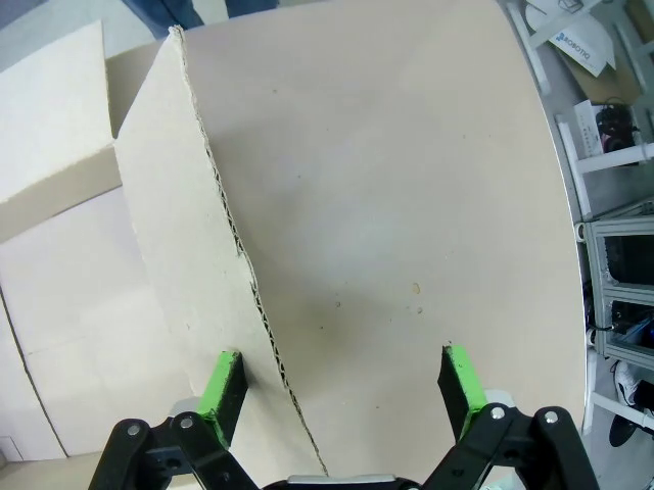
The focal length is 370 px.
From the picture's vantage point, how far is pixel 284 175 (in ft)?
1.048

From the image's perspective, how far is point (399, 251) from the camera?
322mm

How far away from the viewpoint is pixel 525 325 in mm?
326

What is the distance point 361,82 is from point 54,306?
37.0cm

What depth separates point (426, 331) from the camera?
32.2cm

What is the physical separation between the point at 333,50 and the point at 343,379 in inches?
12.21

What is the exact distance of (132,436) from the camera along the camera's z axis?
0.280 feet

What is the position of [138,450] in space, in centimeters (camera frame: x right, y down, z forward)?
(-4.9, 5.2, 8.2)

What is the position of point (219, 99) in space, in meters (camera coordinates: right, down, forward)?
(-0.095, -0.148, 0.320)

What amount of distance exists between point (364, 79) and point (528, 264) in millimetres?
240

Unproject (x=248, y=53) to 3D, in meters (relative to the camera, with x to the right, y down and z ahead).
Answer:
(-0.070, -0.199, 0.322)

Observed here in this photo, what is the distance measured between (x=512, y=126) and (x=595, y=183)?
3.856 feet

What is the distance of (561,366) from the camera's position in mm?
327

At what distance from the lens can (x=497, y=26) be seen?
328 mm

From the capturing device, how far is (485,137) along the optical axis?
0.326 meters

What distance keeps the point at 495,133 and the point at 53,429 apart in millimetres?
557

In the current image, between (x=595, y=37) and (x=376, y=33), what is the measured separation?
1.470 m

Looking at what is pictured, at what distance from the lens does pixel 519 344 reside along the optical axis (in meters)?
0.326
